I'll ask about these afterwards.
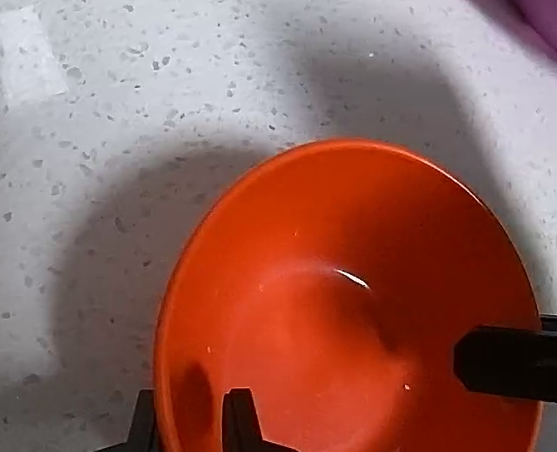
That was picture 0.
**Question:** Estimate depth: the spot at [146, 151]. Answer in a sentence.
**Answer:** Seen from the camera, the spot at [146, 151] lies at a depth of 0.147 m.

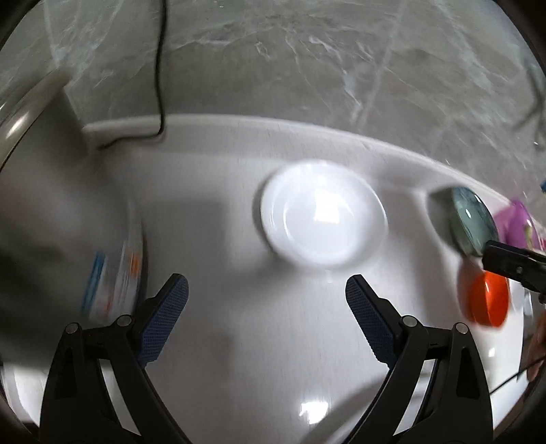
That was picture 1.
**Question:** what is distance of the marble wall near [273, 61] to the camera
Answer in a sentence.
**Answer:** The distance between the lens and the marble wall near [273, 61] is 0.144 m.

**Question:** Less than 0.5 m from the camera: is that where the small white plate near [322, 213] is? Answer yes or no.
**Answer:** Yes

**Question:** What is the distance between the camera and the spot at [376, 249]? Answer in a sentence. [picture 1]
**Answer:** The camera sees the spot at [376, 249] at a depth of 0.226 m.

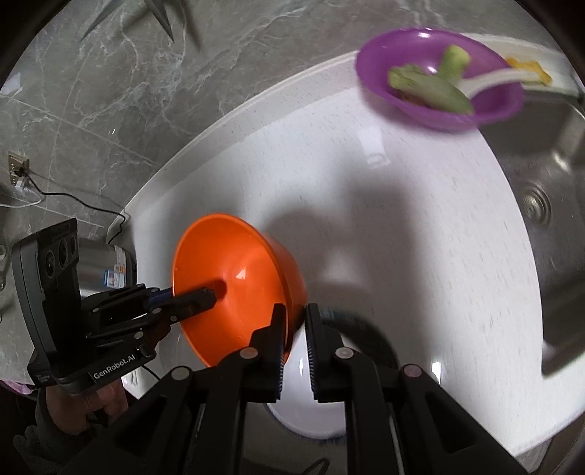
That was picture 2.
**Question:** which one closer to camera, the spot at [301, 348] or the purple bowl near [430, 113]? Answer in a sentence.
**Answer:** The nearer to the camera, of the spot at [301, 348] and the purple bowl near [430, 113], is the purple bowl near [430, 113].

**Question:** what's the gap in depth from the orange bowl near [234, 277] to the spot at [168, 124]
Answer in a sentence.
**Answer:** Taking the orange bowl near [234, 277] as the reference, the spot at [168, 124] is farther away by 0.130 m.

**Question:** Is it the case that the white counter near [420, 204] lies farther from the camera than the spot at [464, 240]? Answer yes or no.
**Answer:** Yes

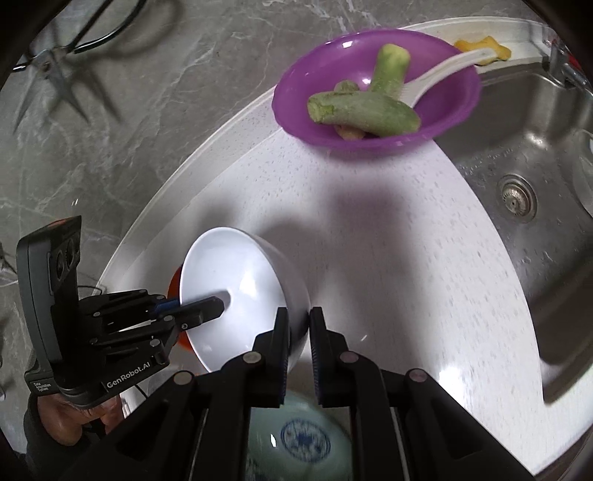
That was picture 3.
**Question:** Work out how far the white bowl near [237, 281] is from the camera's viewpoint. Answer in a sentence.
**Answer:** The range from the camera to the white bowl near [237, 281] is 0.174 m.

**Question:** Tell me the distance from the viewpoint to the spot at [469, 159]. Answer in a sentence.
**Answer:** The distance between the lens and the spot at [469, 159] is 0.164 m.

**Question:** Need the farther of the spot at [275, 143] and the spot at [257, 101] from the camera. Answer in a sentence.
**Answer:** Comparing the spot at [257, 101] and the spot at [275, 143], the more distant object is the spot at [275, 143].

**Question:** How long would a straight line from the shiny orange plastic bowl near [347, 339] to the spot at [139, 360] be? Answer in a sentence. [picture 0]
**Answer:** The vector from the shiny orange plastic bowl near [347, 339] to the spot at [139, 360] has a length of 0.063 m.

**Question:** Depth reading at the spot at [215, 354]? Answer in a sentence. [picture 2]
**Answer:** The depth at the spot at [215, 354] is 0.153 m.

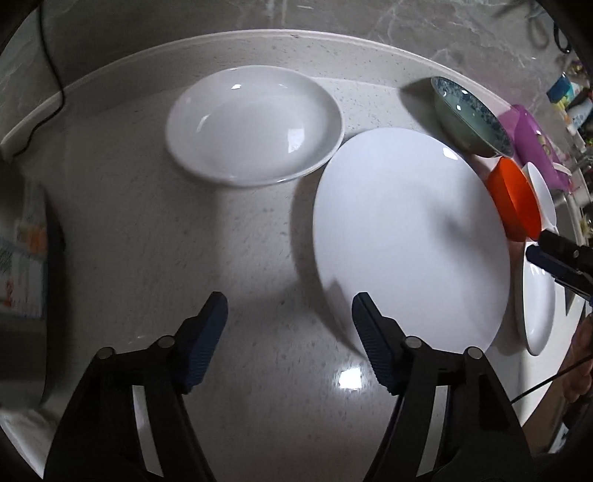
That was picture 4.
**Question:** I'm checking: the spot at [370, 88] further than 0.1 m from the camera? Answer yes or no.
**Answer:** Yes

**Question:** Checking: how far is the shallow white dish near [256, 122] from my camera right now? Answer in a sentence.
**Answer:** Looking through the camera, the shallow white dish near [256, 122] is about 0.163 m away.

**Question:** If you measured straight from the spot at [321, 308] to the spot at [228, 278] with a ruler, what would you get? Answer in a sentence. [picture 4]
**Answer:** The spot at [321, 308] and the spot at [228, 278] sit about 0.056 m from each other.

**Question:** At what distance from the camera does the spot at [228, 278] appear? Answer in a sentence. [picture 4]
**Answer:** The camera is separated from the spot at [228, 278] by 0.127 m.

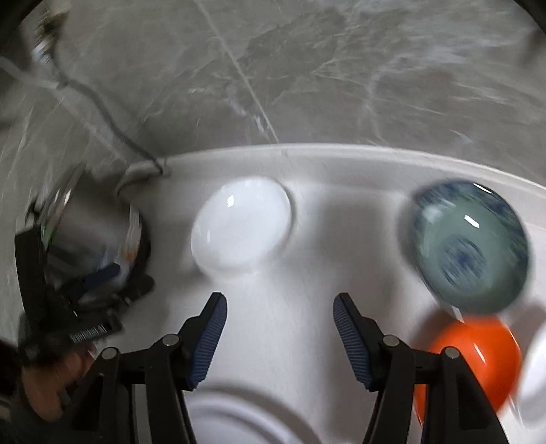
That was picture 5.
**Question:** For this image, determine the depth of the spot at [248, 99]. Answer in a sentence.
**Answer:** As far as I can tell, the spot at [248, 99] is 0.218 m from the camera.

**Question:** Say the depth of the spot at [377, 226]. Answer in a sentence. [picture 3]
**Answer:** The spot at [377, 226] appears at a camera distance of 0.201 m.

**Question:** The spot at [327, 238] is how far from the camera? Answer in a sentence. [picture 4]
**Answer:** In camera coordinates, the spot at [327, 238] has a depth of 0.142 m.

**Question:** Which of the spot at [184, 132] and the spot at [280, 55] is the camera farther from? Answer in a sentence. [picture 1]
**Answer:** Between the spot at [184, 132] and the spot at [280, 55], the more distant from the lens is the spot at [184, 132].

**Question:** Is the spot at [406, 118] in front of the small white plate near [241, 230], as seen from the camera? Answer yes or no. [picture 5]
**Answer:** Yes

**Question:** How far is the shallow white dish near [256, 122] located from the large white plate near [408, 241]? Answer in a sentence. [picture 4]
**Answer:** The estimated distance from the large white plate near [408, 241] to the shallow white dish near [256, 122] is 0.147 m.

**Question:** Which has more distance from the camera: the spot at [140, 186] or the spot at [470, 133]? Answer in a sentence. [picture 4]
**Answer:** As for the spot at [470, 133] and the spot at [140, 186], the farther away is the spot at [470, 133].

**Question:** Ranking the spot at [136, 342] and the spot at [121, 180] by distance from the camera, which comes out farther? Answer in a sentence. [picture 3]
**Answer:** Between the spot at [136, 342] and the spot at [121, 180], the more distant from the lens is the spot at [121, 180].

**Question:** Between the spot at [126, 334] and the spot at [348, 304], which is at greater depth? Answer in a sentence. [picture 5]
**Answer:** As for the spot at [126, 334] and the spot at [348, 304], the farther away is the spot at [126, 334].

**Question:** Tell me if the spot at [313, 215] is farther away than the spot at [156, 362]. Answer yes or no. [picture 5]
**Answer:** Yes

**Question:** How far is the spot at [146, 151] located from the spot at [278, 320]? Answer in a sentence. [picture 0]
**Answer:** The direct distance between the spot at [146, 151] and the spot at [278, 320] works out to 0.063 m.

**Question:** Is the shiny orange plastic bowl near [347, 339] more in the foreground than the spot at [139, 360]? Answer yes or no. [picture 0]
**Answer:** No

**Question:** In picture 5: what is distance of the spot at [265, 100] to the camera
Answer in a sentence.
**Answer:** The spot at [265, 100] is at a depth of 0.213 m.

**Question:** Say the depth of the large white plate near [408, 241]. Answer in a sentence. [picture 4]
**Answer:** The distance from the camera to the large white plate near [408, 241] comes out to 0.151 m.

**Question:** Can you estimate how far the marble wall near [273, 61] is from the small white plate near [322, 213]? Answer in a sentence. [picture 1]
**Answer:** The 3D distance between the small white plate near [322, 213] and the marble wall near [273, 61] comes to 0.173 m.

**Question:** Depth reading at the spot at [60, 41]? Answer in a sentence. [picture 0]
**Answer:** The depth at the spot at [60, 41] is 0.147 m.

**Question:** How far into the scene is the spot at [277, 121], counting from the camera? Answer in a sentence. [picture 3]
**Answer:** The range from the camera to the spot at [277, 121] is 0.189 m.

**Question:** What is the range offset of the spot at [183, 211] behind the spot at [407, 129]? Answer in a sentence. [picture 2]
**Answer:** The additional distance from the camera to the spot at [183, 211], beyond the spot at [407, 129], is 0.197 m.

